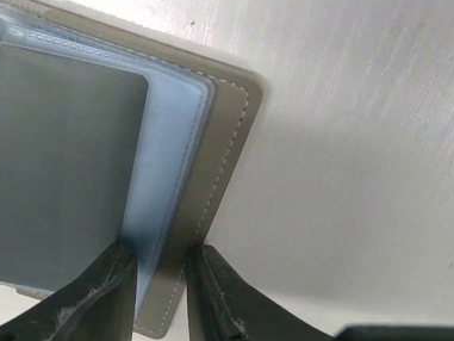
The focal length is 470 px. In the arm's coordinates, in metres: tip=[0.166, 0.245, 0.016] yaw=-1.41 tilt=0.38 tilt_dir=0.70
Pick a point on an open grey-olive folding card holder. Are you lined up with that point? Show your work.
Open grey-olive folding card holder: at (230, 132)
Spot straight below the gripper: (160, 254)
Gap right in the picture ≈ 0.018 m
Gap up in the picture ≈ 0.043 m
Picture right, in the arm's axes = (cos(yaw), sin(yaw)) = (cos(-1.41), sin(-1.41)) = (0.160, -0.987)
Picture up, in the arm's axes = (-sin(yaw), cos(yaw)) = (0.987, 0.160)
Move = gap right × picture right + gap up × picture up = 0.018 × (0.160, -0.987) + 0.043 × (0.987, 0.160) = (0.045, -0.011) m
Goal = tip + move = (0.166, 0.245) + (0.045, -0.011) = (0.211, 0.234) m
Distance to move = √(0.045² + (-0.011)²) = 0.046 m
Lined up (within 0.02 m)? 0.046 ≥ 0.02, so no
